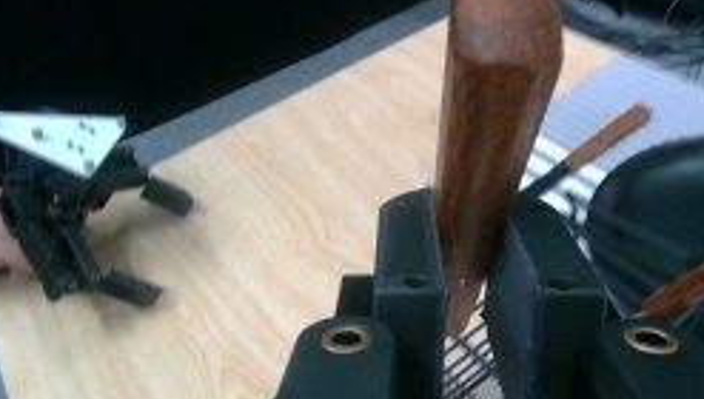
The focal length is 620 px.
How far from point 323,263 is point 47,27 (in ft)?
2.129

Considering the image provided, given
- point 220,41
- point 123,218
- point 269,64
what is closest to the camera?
point 123,218

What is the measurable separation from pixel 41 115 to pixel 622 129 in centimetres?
43.9

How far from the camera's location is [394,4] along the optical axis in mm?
1210

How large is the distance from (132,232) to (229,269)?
0.356ft

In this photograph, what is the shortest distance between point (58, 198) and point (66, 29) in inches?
22.06

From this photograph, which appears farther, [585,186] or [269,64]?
[269,64]

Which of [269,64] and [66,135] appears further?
[269,64]

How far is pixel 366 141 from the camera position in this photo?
571 mm

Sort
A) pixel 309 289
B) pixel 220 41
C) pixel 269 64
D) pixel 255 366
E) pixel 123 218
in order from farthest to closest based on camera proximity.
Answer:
pixel 269 64 → pixel 220 41 → pixel 123 218 → pixel 309 289 → pixel 255 366

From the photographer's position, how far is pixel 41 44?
2.959 feet

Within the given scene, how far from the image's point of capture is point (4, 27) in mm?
866

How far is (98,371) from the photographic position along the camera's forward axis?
0.438 metres

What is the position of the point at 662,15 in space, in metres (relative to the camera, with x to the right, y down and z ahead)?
(0.858, -0.507, 1.653)

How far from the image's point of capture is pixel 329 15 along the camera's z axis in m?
1.137

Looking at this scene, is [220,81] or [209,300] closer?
[209,300]

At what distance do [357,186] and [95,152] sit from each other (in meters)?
0.202

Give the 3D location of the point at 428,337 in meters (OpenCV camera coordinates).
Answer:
(0.010, 0.017, 0.077)

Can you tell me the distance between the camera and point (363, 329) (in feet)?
0.240

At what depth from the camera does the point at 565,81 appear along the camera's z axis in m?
0.583

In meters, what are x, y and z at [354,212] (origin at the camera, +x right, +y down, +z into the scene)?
(0.004, 0.011, 0.504)

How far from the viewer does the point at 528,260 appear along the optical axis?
0.266 ft

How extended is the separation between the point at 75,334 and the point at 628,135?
0.464 meters
